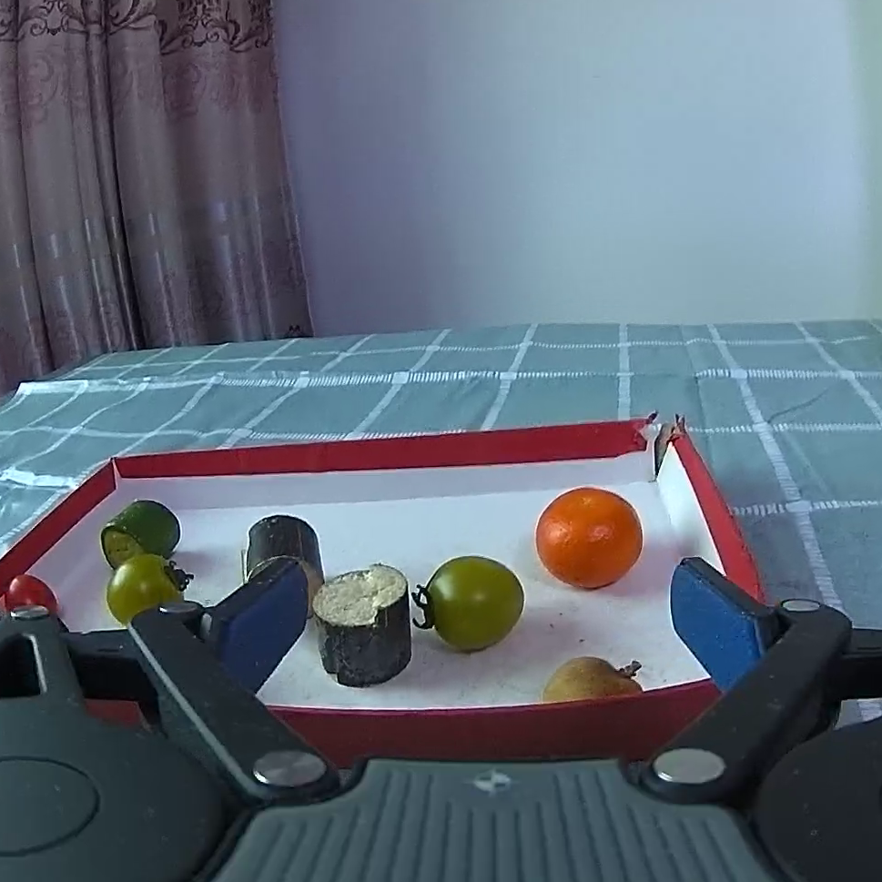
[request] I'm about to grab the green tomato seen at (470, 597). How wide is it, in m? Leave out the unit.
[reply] 0.034
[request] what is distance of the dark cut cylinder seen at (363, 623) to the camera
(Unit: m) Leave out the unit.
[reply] 0.217
